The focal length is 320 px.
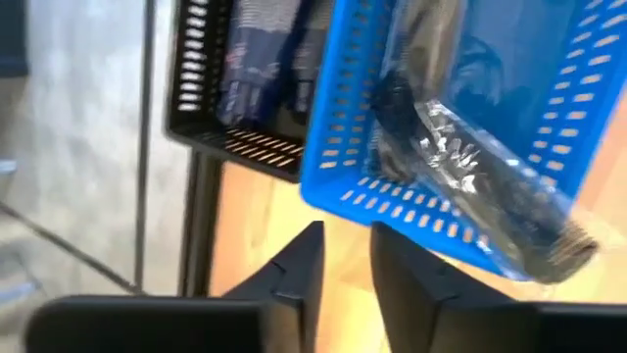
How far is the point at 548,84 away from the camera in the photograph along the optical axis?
0.514 ft

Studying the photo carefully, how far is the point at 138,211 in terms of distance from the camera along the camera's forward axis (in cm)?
164.1

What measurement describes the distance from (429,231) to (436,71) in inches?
3.43

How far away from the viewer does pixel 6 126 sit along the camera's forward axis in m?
2.158

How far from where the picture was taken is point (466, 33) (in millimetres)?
169

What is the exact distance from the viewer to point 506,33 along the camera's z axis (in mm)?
162

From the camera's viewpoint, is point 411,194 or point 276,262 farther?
point 411,194

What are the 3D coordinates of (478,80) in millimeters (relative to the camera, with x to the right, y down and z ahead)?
(88, -54, 171)

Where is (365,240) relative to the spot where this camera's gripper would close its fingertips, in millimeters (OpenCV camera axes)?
(24, 22, 106)

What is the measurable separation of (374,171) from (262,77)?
0.087 meters

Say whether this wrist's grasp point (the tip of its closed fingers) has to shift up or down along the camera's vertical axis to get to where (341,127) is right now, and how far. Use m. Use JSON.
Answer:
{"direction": "up", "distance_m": 0.047}

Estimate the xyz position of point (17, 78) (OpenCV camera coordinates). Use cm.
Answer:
(-191.1, -64.4, 200.7)

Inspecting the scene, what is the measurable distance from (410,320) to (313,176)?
0.339 feet

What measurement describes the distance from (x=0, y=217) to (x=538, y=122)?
133.66 inches

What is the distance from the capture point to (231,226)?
26.8 cm

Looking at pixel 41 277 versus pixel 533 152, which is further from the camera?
pixel 41 277

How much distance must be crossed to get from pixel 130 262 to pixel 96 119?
80.0 cm

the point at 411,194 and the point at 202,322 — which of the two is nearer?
the point at 202,322

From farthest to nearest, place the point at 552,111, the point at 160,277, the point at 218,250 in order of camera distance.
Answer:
the point at 160,277
the point at 218,250
the point at 552,111

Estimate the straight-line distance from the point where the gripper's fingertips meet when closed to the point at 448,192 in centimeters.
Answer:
7.4

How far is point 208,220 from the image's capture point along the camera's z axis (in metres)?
0.265

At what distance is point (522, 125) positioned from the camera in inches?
6.49

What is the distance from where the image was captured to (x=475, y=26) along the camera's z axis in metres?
0.167

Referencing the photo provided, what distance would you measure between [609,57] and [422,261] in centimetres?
10.6

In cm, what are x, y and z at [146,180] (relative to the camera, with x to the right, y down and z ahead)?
(-84.9, 0.6, 157.7)

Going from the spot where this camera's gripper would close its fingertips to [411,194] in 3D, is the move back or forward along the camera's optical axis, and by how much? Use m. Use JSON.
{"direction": "forward", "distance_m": 0.071}

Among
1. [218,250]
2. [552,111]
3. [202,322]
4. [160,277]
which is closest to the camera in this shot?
[202,322]
